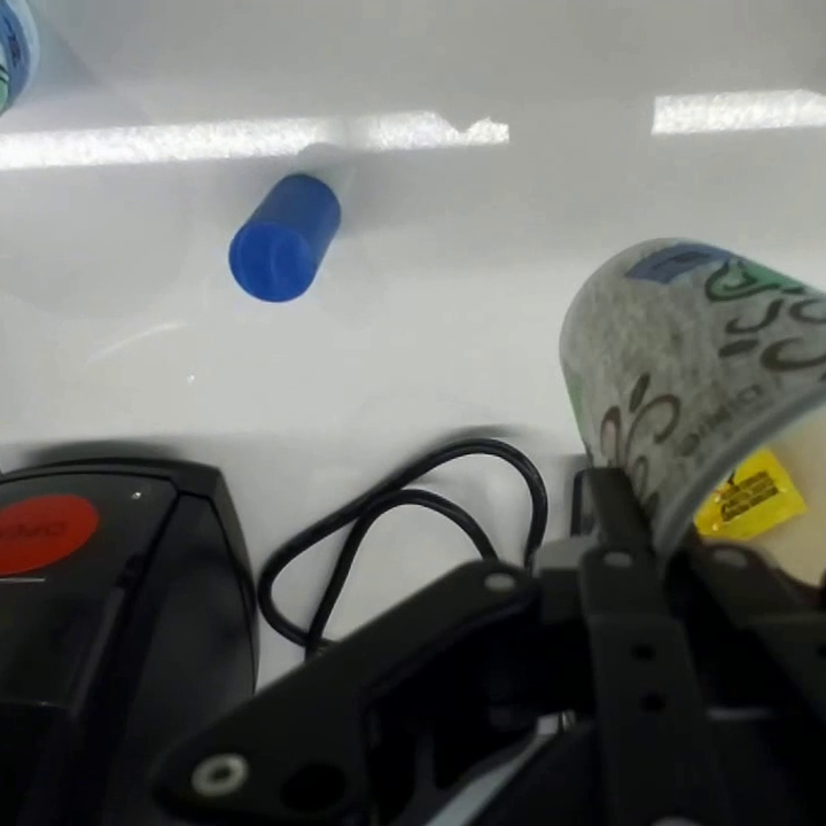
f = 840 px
> Is the lid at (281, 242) too wide for the fingers, given they open to 4 cm?
A) No B) Yes
A) No
> Seen from the wrist camera, is moving the lid toward the yellow packet a move to the right or to the left?
A) left B) right
B) right
> Which direction on screen, down or up, brings the lid to the yellow packet?
A) down B) up
A) down
